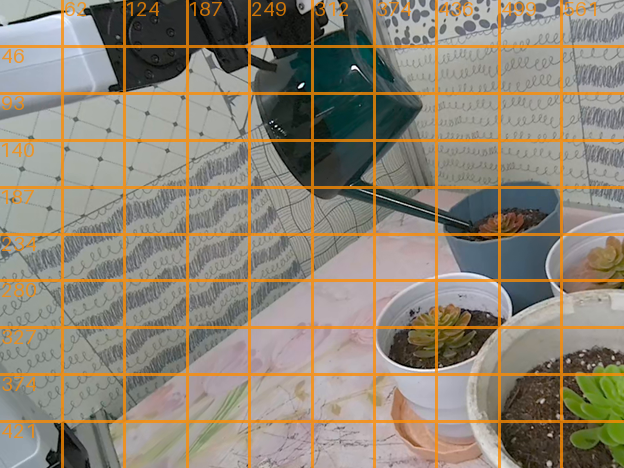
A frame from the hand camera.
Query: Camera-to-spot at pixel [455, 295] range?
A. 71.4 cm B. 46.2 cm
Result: B. 46.2 cm
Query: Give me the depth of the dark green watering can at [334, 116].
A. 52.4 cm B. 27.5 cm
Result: A. 52.4 cm
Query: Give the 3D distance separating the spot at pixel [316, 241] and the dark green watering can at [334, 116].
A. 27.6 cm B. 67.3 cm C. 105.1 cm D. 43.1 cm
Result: D. 43.1 cm
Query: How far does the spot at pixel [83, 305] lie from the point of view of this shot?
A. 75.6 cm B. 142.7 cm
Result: A. 75.6 cm
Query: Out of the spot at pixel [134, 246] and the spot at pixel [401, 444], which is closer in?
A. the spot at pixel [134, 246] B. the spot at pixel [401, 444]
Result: B. the spot at pixel [401, 444]
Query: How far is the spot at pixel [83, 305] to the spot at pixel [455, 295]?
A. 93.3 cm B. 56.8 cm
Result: B. 56.8 cm
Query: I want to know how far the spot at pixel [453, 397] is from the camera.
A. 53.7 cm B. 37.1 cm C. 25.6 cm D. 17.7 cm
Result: B. 37.1 cm
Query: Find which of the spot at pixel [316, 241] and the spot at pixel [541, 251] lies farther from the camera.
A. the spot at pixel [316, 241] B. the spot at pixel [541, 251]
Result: A. the spot at pixel [316, 241]
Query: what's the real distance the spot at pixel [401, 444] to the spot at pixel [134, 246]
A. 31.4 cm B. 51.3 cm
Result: B. 51.3 cm
